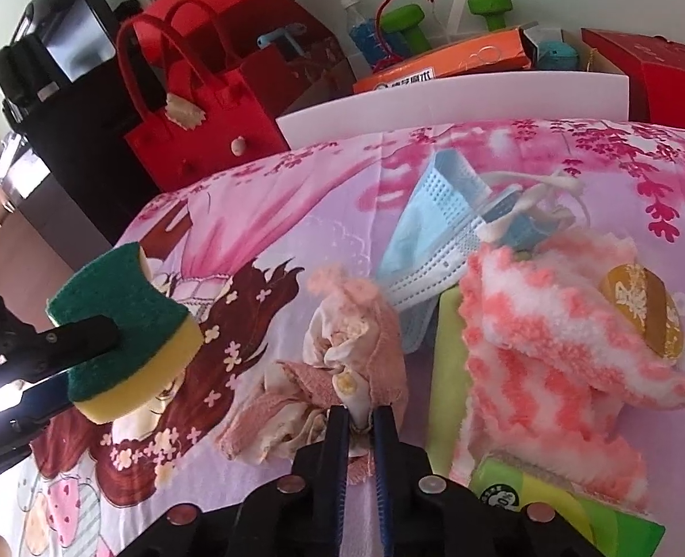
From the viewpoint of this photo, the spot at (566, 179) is 0.124m away.
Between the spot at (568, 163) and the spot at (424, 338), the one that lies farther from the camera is the spot at (568, 163).
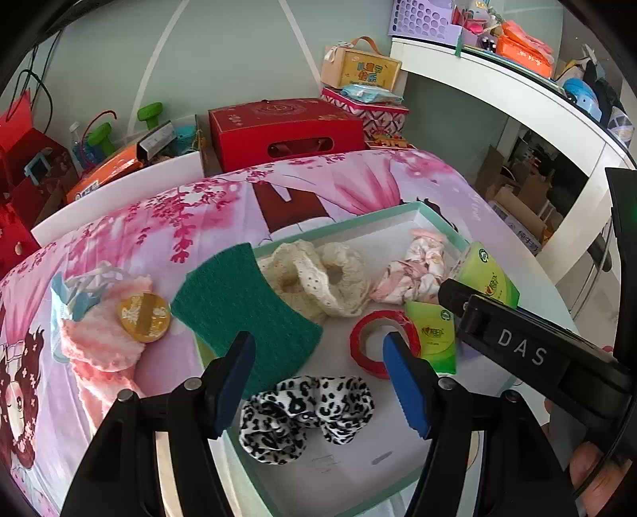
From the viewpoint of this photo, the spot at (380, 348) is 0.197m away.
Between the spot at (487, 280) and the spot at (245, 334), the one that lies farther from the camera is the spot at (487, 280).
